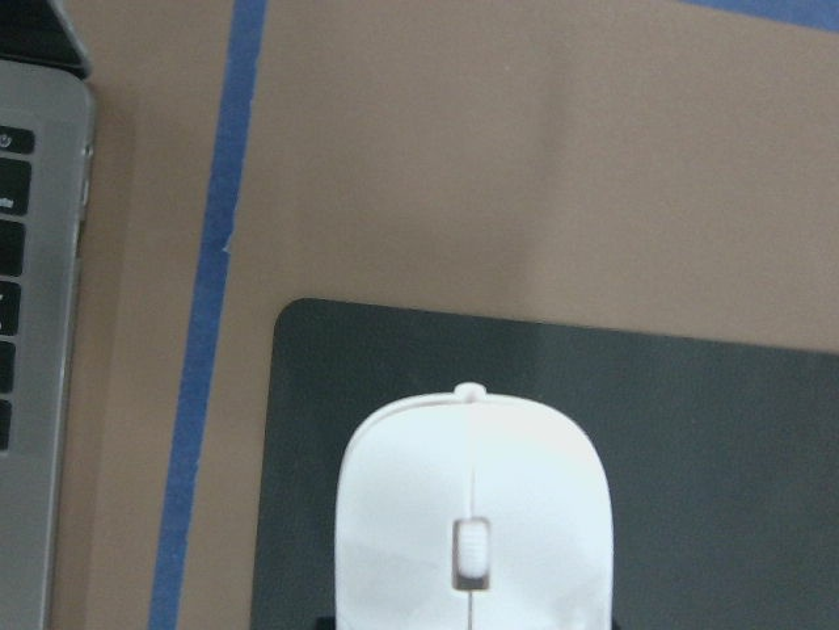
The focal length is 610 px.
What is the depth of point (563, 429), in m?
0.126
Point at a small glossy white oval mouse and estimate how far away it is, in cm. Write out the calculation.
Location: (473, 515)
Endpoints: (337, 506), (610, 506)
Size in pixels = 610 − 337 = 273 px
True size ≈ 5.7 cm
Distance from the camera = focal length × true size ÷ size in pixels = 610 × 5.7 ÷ 273 = 12.7 cm
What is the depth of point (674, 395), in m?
0.205
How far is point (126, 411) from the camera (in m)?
0.202
